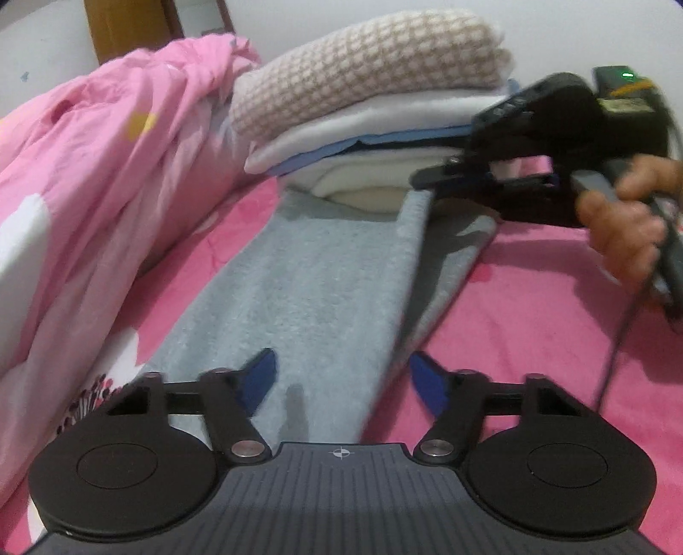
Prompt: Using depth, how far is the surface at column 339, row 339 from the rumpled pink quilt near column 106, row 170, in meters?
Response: 0.310 m

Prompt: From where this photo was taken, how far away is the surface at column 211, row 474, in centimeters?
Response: 5.2 cm

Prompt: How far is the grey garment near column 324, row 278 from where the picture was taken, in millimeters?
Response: 259 mm

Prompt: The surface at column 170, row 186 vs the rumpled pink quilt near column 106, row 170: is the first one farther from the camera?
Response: yes

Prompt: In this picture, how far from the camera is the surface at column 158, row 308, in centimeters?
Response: 30.5 cm

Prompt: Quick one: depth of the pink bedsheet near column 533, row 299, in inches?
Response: 7.0 in

